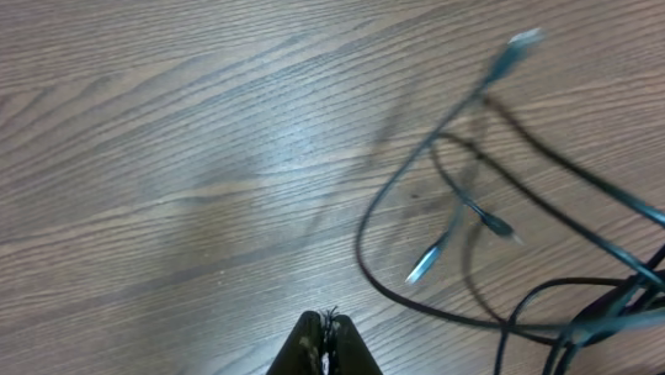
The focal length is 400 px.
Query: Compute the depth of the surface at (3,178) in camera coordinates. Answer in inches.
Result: It's 13.7 in away.
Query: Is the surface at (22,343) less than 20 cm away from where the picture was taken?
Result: No
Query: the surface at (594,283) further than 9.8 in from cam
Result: Yes
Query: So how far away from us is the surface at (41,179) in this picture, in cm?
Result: Maybe 35.3 cm.
